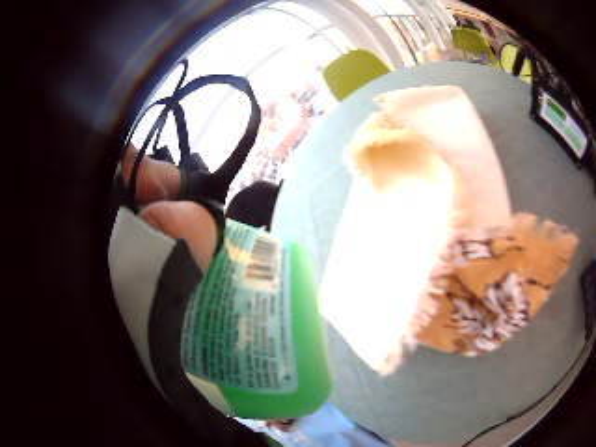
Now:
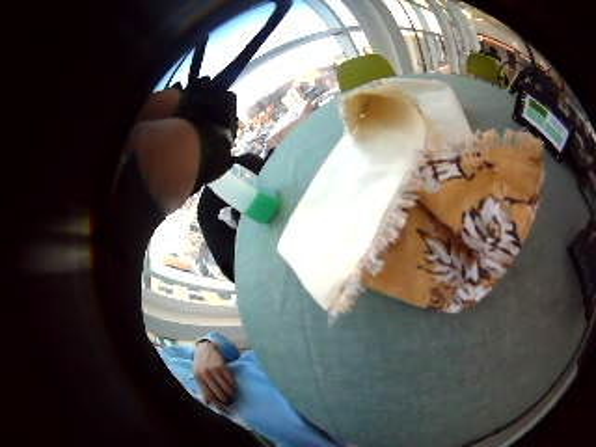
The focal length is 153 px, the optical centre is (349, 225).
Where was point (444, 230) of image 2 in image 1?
[469, 293]
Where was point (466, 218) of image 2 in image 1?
[489, 290]
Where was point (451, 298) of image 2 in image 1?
[470, 345]
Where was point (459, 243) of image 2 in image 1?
[481, 306]
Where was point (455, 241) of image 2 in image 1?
[478, 305]
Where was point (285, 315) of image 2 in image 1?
[335, 354]
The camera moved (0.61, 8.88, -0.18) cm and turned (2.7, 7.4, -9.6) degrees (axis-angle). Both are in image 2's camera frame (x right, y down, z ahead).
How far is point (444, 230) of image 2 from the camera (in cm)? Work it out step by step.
Same point in image 1: (469, 293)
Lens distortion: too large to triangulate
Depth by eye ≈ 11.9 cm
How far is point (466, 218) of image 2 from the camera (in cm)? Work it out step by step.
Same point in image 1: (489, 290)
Lens distortion: too large to triangulate
Depth by eye ≈ 10.0 cm
